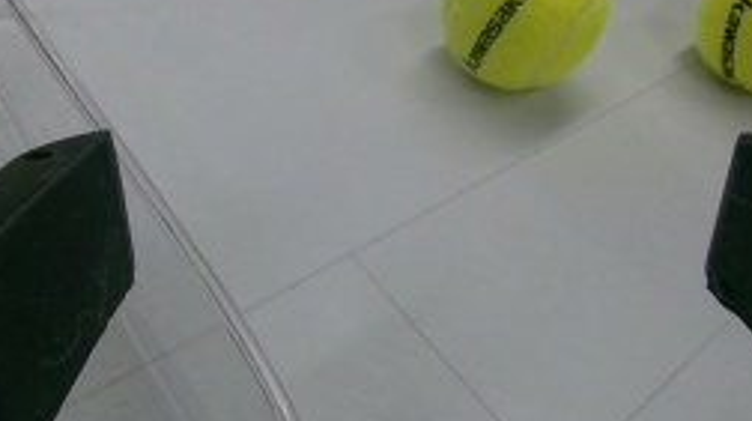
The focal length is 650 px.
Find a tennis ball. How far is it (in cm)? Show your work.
Location: (526, 1)
Endpoints: (443, 2), (607, 2)
Size in the image = 607 - 443 = 164 px
Real size ~ 6.2 cm
Distance = focal length * real size / size in the image = 650 * 6.2 / 164 = 24.6 cm
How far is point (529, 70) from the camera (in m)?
0.249
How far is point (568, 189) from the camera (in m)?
0.244
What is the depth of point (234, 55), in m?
0.263
